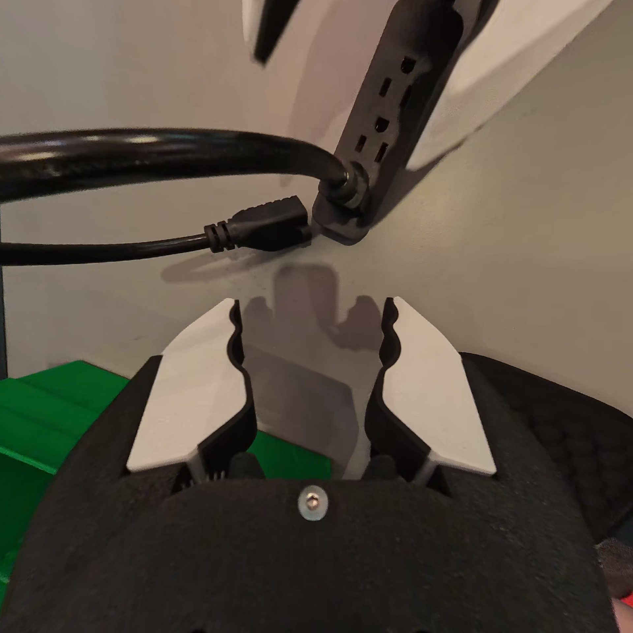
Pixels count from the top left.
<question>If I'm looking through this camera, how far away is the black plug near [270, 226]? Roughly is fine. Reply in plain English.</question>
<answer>The camera is separated from the black plug near [270, 226] by 0.16 m.</answer>
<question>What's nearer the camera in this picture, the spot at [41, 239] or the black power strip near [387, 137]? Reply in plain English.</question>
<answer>Checking the spot at [41, 239] against the black power strip near [387, 137], the one with less depth is the black power strip near [387, 137].</answer>
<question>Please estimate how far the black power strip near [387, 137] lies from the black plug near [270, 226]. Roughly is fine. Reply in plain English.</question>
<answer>The black power strip near [387, 137] and the black plug near [270, 226] are 0.08 m apart.</answer>
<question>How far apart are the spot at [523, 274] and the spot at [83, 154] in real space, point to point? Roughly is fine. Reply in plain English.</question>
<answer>The Euclidean distance from the spot at [523, 274] to the spot at [83, 154] measures 0.22 m.</answer>
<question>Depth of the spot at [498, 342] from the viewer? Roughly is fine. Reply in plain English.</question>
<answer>Measured from the camera, the spot at [498, 342] is 0.19 m away.</answer>
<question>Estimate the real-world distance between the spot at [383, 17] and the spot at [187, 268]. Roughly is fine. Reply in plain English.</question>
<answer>The distance separating the spot at [383, 17] and the spot at [187, 268] is roughly 0.21 m.</answer>
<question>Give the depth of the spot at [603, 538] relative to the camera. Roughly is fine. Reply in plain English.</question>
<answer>From the viewpoint of this photo, the spot at [603, 538] is 0.19 m away.</answer>
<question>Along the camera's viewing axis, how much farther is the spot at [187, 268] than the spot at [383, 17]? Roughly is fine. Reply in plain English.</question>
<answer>The depth of the spot at [187, 268] minus the depth of the spot at [383, 17] comes out to 0.06 m.</answer>
